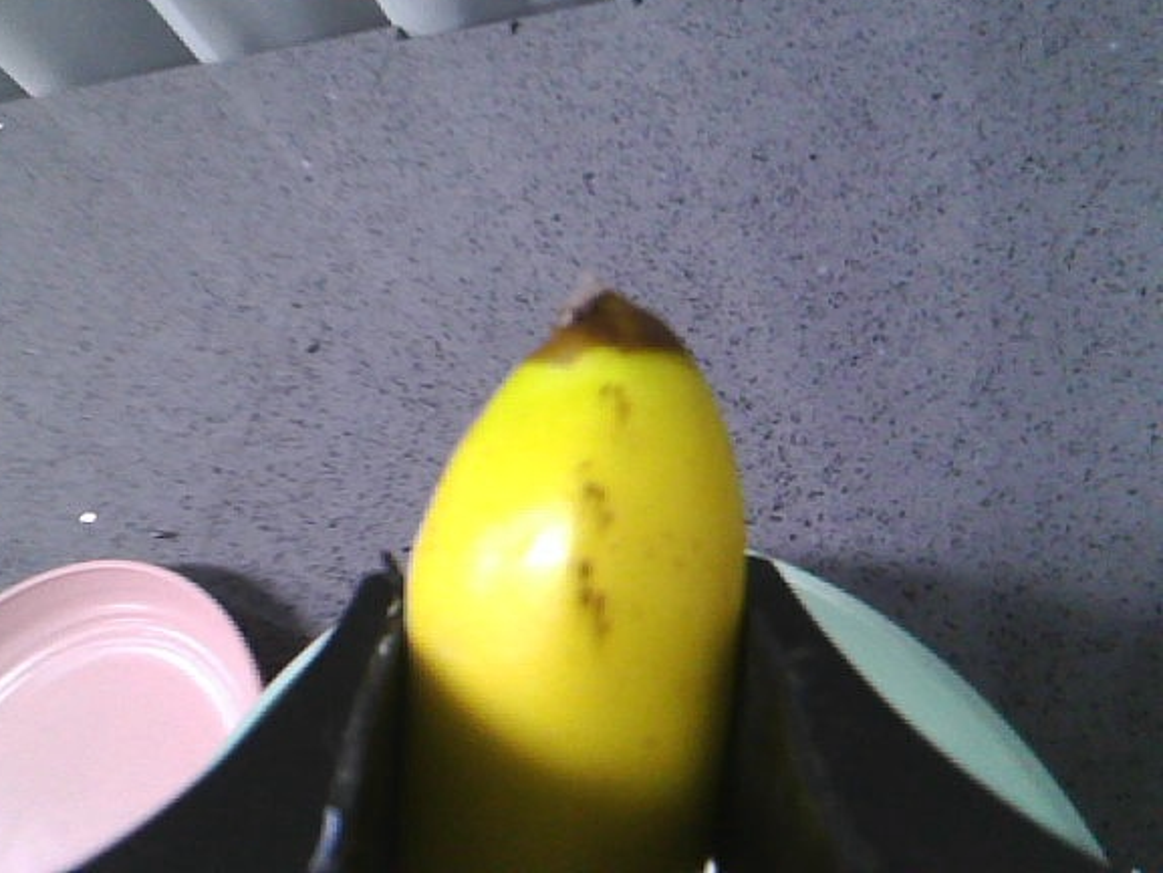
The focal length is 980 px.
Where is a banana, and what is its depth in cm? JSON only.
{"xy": [579, 571], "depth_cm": 8.5}
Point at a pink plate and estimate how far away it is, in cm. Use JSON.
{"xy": [89, 690], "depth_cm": 36.4}
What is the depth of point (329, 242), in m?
0.46
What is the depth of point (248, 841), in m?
0.07
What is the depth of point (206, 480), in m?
0.41
